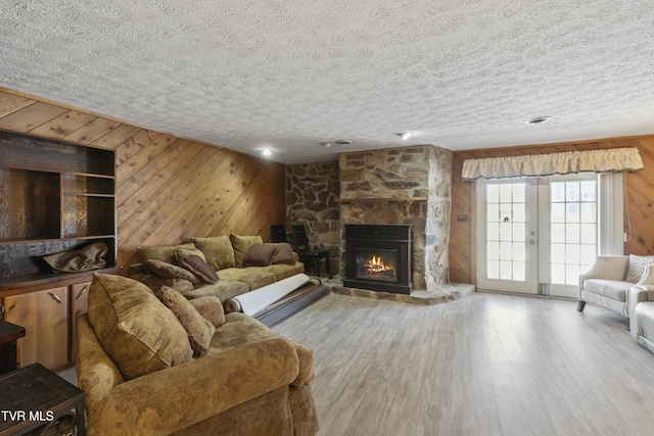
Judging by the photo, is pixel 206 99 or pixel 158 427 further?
pixel 206 99

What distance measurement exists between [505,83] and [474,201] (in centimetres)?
296

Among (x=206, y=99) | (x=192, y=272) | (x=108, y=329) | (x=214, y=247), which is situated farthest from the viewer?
(x=214, y=247)

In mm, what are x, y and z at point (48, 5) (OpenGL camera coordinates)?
(-1378, 1052, -1508)

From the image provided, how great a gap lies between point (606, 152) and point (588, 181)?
0.45m

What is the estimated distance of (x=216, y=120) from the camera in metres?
3.46

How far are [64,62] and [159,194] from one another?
2006mm

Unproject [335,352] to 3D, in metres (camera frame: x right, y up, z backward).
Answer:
(0.08, -1.30, -2.94)

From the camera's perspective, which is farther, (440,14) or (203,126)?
(203,126)

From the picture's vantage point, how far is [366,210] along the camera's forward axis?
5082mm

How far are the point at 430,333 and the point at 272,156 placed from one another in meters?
3.91

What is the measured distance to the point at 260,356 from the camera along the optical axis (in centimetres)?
157

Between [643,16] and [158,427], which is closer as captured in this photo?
[158,427]

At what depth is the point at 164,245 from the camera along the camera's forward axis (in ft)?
13.0

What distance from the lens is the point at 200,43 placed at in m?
1.86

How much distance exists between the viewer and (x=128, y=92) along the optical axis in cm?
262

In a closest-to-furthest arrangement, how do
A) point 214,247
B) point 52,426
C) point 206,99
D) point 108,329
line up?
point 52,426, point 108,329, point 206,99, point 214,247

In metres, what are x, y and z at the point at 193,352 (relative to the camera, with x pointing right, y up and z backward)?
(-0.76, -0.77, -1.75)

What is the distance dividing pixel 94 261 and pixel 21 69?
1713 mm

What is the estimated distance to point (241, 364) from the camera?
1.51 metres

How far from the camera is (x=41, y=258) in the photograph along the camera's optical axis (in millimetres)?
2824

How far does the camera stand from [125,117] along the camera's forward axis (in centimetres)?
331

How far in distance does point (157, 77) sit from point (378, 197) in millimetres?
3432
